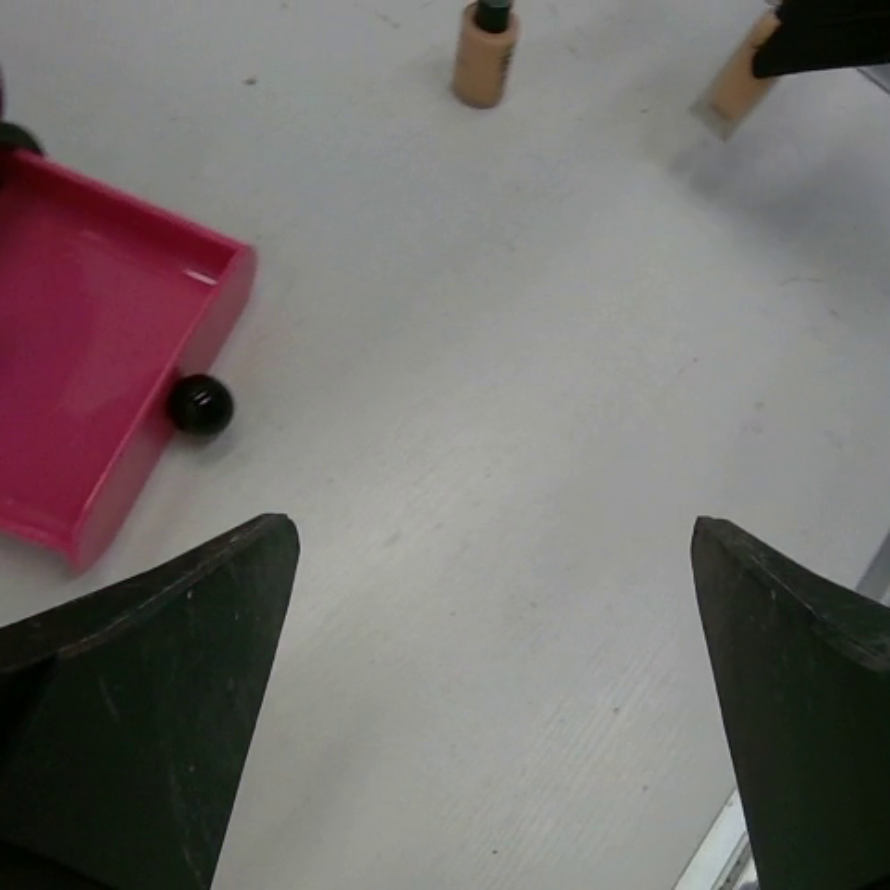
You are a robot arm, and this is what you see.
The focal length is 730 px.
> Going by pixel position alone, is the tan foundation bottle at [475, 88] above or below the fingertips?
above
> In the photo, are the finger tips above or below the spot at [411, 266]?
below
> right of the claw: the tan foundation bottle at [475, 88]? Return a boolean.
false
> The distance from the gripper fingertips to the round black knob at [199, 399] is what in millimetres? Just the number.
241
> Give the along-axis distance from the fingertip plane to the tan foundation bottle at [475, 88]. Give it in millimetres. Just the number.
401
